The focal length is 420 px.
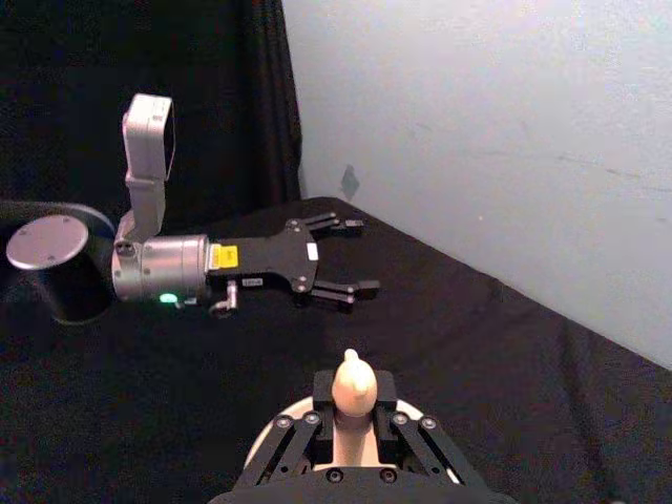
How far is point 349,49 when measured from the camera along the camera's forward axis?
703mm

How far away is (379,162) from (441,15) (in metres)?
0.26

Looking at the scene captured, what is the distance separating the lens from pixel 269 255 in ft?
1.21

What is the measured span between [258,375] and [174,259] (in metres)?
0.16

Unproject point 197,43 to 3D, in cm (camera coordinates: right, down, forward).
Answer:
(-27.6, -42.5, 83.5)

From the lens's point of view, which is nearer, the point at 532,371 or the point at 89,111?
the point at 532,371

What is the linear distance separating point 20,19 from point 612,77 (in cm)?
88.0

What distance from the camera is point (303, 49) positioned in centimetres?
82.9

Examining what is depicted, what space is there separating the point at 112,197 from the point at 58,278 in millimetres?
623

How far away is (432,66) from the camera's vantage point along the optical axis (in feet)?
1.82

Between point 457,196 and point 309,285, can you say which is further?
point 457,196

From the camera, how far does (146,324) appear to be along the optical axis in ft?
1.69

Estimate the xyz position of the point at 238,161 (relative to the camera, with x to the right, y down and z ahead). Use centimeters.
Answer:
(-22.2, -21.4, 96.8)

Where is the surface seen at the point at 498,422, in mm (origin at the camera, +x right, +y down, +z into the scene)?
(143, 148, 358)

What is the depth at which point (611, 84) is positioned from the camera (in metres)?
0.37

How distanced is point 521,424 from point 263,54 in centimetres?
82.0

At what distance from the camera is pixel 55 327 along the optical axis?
51.4 centimetres

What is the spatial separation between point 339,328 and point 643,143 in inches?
13.82

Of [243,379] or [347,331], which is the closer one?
[243,379]

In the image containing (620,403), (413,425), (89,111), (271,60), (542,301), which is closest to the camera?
(413,425)

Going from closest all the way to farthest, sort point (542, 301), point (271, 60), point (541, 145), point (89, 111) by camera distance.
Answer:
point (541, 145), point (542, 301), point (89, 111), point (271, 60)

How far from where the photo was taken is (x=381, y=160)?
71.6 cm

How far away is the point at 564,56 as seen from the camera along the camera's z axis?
15.86 inches
